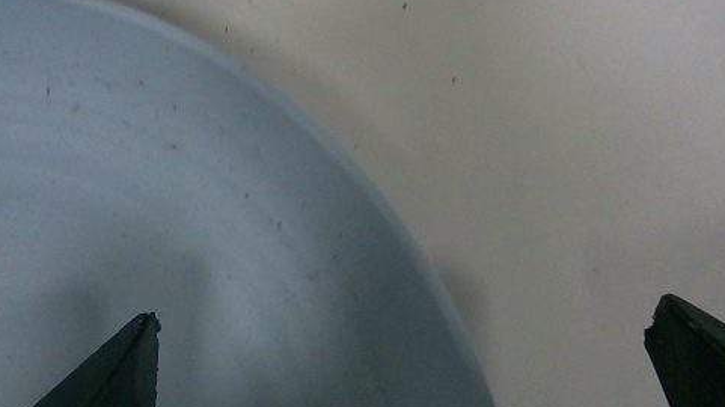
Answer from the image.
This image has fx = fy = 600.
I'd like to know the vertical offset, gripper frame, from my fingers' line to the blue plate near (76, 205). (Unit: cm)
up by 0.2 centimeters
What's the sideways correction so the jaws line up with the blue plate near (76, 205)? (Unit: cm)
left by 6.2 centimeters
